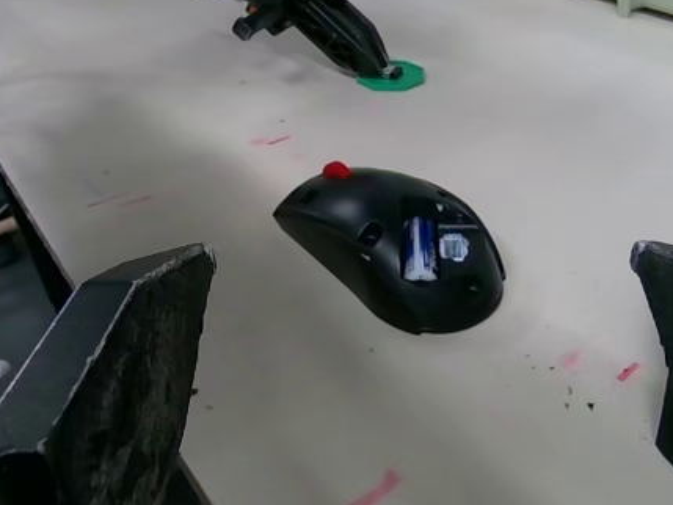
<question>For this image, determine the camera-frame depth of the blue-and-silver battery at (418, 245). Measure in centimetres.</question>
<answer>About 23.3 cm.</answer>
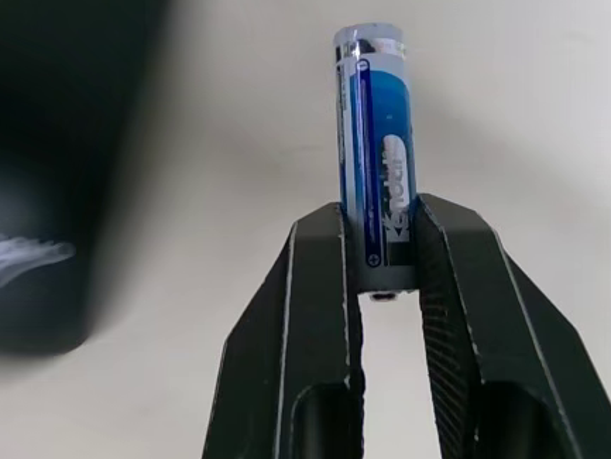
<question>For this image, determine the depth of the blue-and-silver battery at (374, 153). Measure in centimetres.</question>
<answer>About 9.4 cm.</answer>
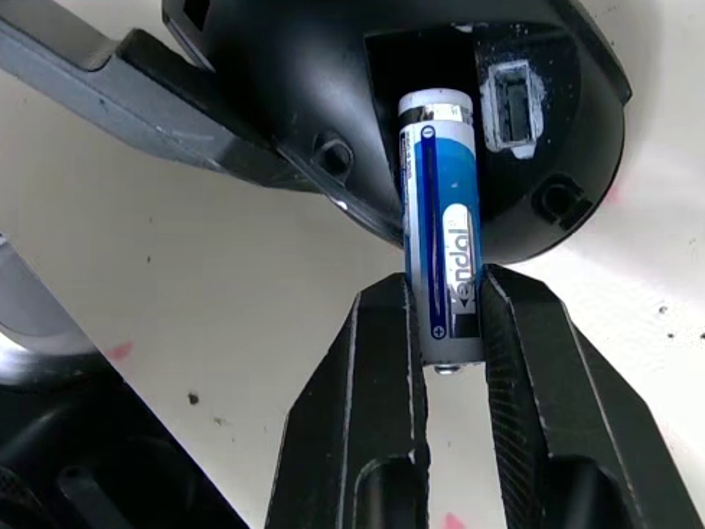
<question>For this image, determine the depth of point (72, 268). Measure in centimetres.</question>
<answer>About 16.3 cm.</answer>
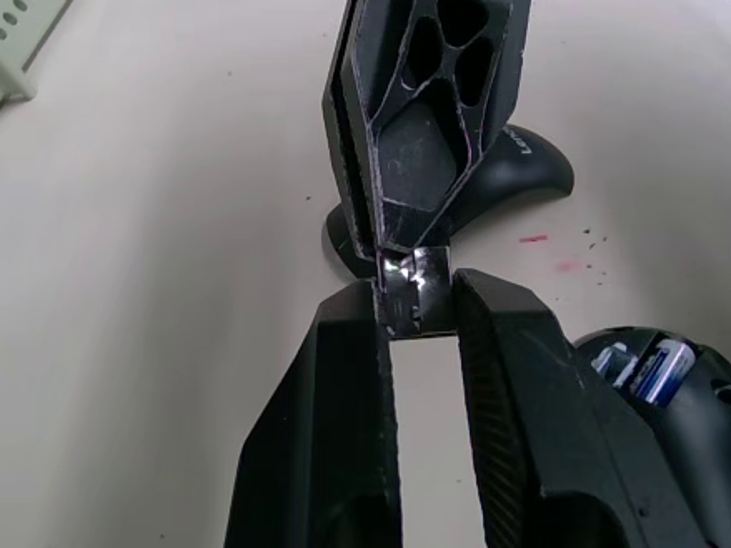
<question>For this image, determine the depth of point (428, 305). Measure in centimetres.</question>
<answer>About 9.7 cm.</answer>
